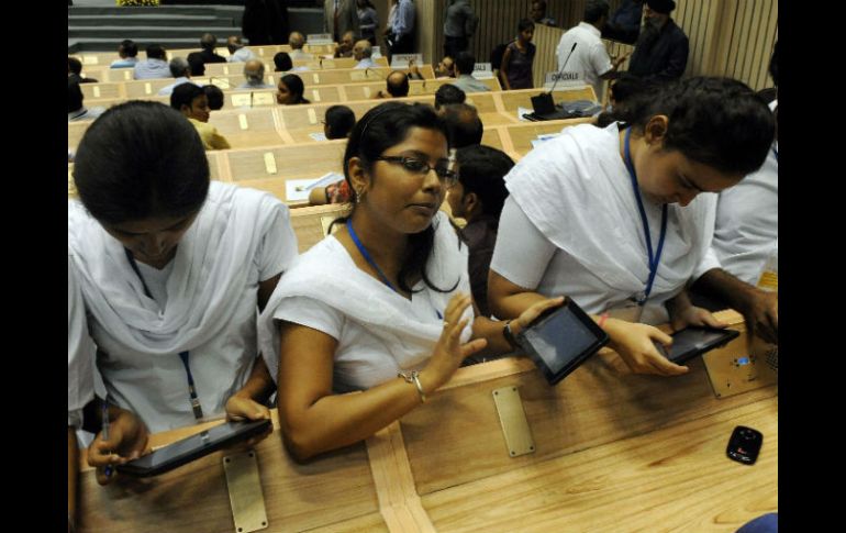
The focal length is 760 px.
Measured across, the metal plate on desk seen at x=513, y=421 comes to 0.037 m.
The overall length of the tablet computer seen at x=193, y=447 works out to 0.188 m.
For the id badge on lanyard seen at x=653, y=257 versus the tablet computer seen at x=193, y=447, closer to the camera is the tablet computer.
